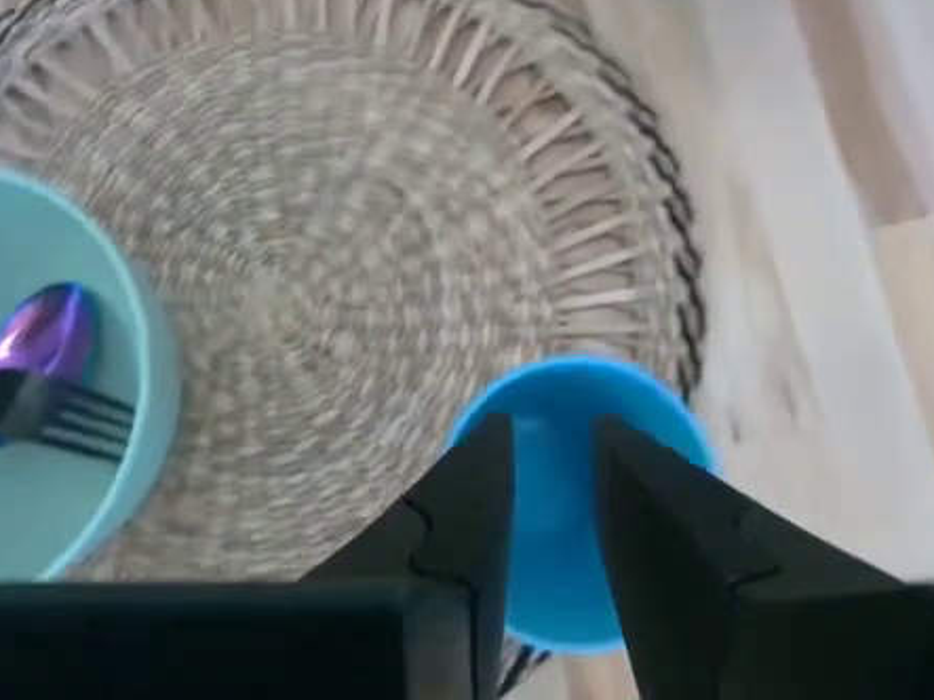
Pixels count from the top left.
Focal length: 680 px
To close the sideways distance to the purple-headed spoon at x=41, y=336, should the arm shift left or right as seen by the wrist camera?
Left
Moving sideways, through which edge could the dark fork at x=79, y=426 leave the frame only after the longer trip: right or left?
Right
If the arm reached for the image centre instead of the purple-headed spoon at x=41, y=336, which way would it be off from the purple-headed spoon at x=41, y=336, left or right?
Right
